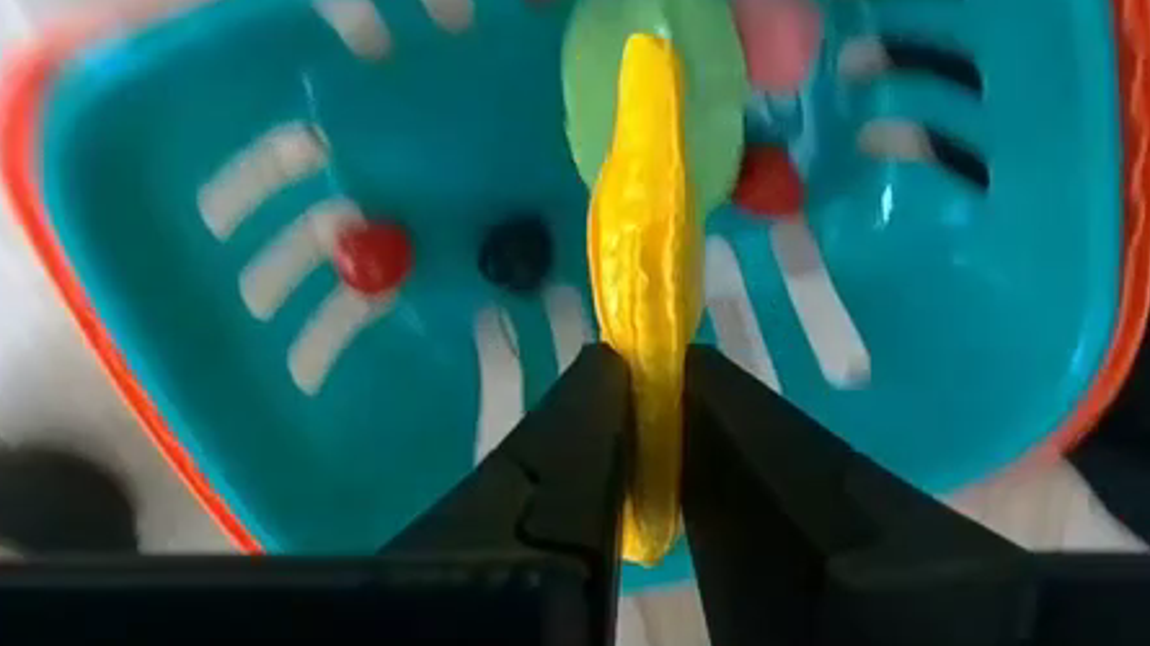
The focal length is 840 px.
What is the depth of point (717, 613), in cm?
8.4
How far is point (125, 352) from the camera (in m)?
0.191
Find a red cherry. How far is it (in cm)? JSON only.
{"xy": [370, 246], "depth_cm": 25.9}
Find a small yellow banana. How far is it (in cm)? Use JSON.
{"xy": [642, 213], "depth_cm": 10.1}
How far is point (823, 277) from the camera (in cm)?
27.6
